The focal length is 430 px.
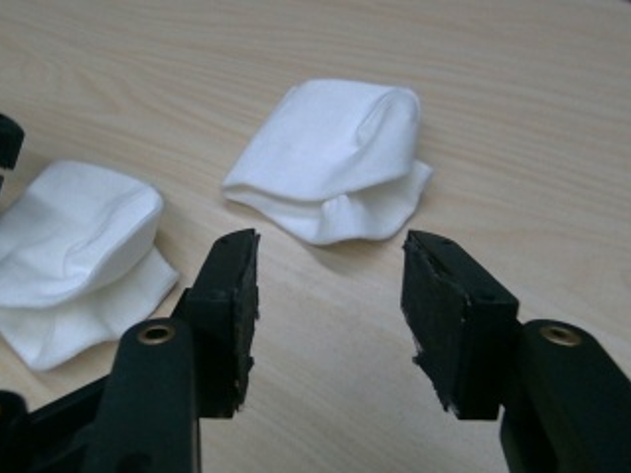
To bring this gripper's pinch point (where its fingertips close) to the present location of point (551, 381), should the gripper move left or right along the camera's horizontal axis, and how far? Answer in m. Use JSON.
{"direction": "right", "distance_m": 0.030}

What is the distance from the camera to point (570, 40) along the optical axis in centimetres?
27.7

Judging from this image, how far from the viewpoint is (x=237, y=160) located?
21.0cm

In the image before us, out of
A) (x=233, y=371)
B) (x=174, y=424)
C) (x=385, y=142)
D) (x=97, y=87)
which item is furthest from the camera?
(x=97, y=87)

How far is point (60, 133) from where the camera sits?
25.1cm

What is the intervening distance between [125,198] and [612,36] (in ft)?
1.00

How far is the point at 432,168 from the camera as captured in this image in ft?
0.70

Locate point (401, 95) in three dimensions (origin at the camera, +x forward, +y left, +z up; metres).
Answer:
(0.207, -0.041, 0.067)

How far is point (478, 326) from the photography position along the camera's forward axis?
7.2 cm

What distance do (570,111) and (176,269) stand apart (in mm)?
219

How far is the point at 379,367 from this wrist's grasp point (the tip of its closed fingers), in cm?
6.1

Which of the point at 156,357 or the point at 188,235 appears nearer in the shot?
the point at 156,357

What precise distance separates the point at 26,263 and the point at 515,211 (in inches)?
8.42

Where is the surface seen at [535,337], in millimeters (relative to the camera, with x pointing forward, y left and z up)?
(70, -35, -16)

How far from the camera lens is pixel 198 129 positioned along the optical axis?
24.5 cm

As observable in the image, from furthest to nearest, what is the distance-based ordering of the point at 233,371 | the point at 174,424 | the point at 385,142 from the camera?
the point at 385,142 → the point at 233,371 → the point at 174,424

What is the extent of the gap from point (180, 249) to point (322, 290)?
6.8 centimetres

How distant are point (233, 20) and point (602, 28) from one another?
252mm

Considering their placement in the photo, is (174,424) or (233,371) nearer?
(174,424)

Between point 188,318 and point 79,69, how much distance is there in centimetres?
29.9

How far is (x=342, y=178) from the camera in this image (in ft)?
0.62

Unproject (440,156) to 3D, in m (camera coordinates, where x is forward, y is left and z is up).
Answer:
(0.219, -0.063, 0.040)

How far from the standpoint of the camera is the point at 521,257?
18.0cm

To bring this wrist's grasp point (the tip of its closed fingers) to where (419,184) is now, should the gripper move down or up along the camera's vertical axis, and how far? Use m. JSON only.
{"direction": "up", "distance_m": 0.030}

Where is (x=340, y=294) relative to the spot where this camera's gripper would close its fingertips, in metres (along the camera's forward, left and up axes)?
(0.060, -0.007, -0.017)

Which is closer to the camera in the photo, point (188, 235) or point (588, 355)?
point (588, 355)

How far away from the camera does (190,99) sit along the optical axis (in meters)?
0.26
